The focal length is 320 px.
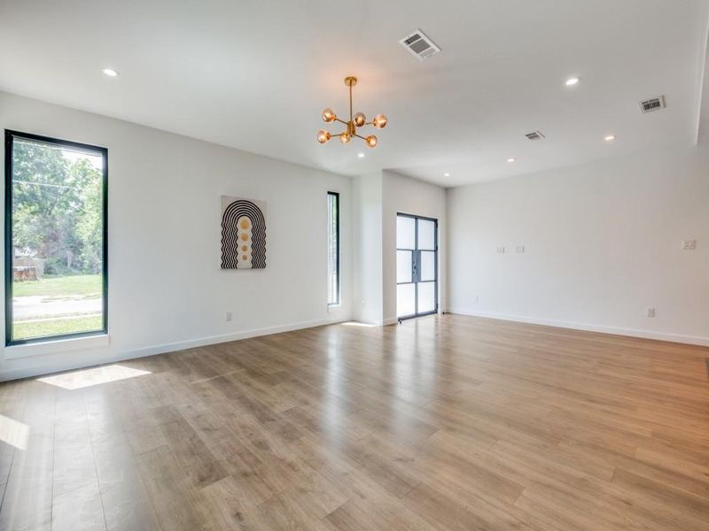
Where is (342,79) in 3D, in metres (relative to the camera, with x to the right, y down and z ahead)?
(-0.12, -1.83, 3.15)

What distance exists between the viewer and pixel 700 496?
181cm

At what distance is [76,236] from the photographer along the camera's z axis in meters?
4.00

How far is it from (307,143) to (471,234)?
15.2 feet

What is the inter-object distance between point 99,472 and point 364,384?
221 cm

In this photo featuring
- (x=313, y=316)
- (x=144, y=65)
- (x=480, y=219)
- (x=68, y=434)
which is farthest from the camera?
(x=480, y=219)

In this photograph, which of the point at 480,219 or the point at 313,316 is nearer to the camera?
the point at 313,316

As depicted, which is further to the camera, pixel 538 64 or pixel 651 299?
pixel 651 299

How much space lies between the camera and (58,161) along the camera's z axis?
3.91 m

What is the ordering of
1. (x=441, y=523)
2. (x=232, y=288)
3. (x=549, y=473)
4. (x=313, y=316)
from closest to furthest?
1. (x=441, y=523)
2. (x=549, y=473)
3. (x=232, y=288)
4. (x=313, y=316)

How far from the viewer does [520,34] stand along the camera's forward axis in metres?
2.52

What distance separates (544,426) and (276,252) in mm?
4619

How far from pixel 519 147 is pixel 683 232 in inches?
115

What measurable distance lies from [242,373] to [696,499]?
12.5ft

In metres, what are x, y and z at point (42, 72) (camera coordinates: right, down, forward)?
(-3.02, -1.87, 3.11)

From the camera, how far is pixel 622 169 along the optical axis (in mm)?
5617

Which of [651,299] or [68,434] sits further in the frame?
[651,299]

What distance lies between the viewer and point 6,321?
3557 millimetres

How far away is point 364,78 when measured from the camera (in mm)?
3125

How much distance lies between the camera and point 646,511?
1.70 metres

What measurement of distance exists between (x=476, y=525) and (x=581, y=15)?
335 cm

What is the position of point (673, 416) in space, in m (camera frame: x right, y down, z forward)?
(2.72, 1.29, 2.74)

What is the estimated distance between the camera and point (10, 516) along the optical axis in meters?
1.67
